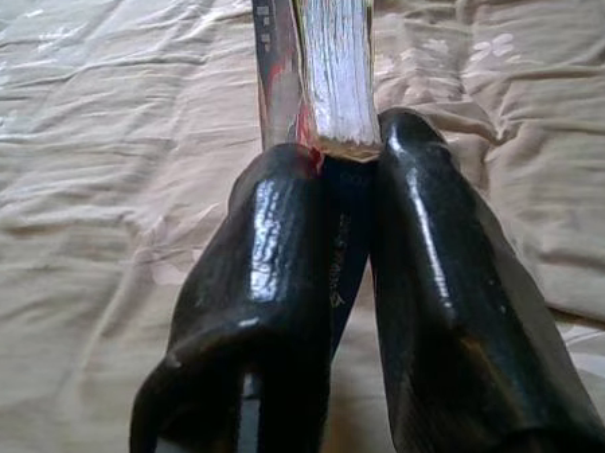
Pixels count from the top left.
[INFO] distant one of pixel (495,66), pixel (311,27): pixel (495,66)
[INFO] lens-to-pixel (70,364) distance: 0.358 metres
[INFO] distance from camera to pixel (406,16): 0.565 metres
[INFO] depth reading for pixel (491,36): 0.523 metres
